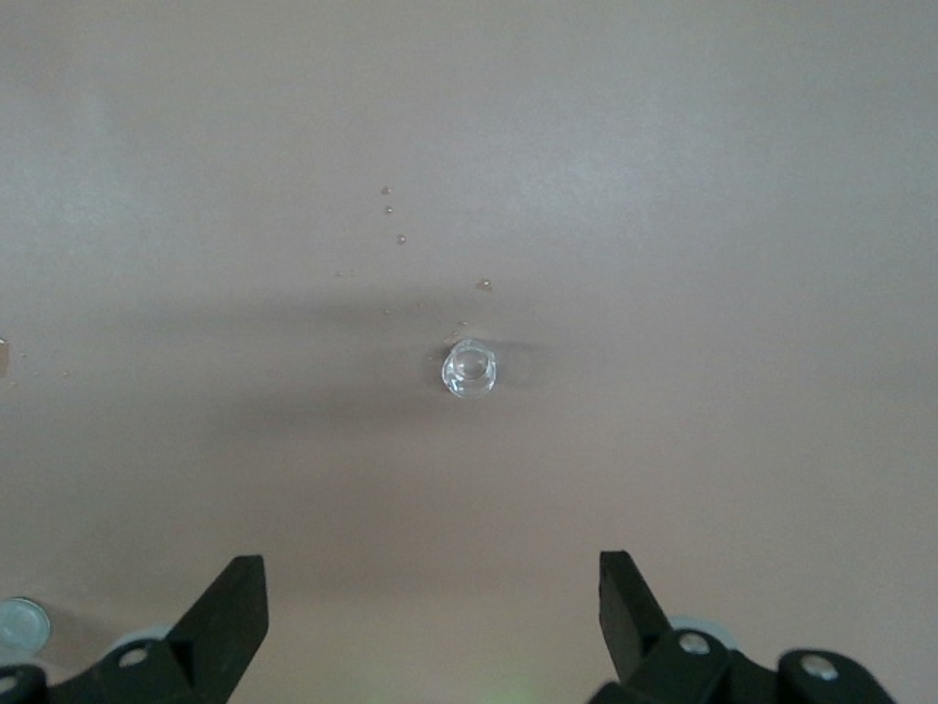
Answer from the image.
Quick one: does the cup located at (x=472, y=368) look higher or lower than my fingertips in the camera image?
Higher
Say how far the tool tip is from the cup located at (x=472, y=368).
About 17.1 inches
